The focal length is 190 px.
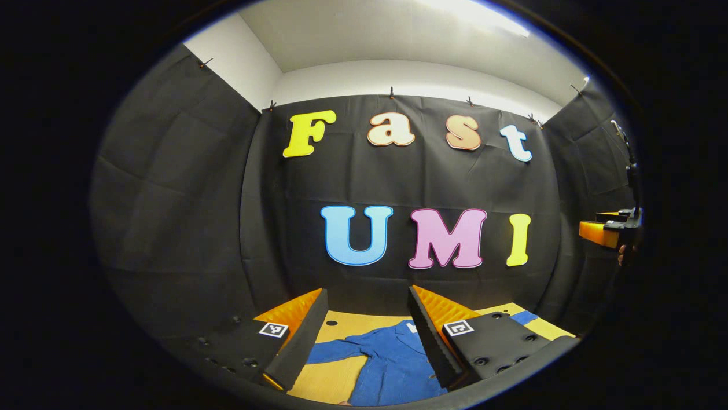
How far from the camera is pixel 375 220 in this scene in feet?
2.750

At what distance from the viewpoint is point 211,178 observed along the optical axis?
671 millimetres

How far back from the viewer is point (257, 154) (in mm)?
920

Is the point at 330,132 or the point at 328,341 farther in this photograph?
the point at 330,132

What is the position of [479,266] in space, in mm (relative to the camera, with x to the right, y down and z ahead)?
(556, 333, 720)

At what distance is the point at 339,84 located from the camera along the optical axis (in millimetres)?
1008

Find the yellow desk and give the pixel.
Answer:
(328,373)

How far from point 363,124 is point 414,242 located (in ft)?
2.366

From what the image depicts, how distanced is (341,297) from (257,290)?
0.487m

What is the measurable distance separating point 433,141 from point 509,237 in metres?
0.666

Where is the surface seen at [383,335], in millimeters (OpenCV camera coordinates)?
(78, 602, 578)

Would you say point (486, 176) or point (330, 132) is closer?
point (486, 176)

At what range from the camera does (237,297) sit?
685 mm

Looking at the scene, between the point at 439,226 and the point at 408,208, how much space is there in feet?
0.555

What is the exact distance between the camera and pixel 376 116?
89.6 centimetres

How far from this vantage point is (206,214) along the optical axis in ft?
2.095

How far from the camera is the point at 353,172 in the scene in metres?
0.875

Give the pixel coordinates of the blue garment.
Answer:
(389, 361)
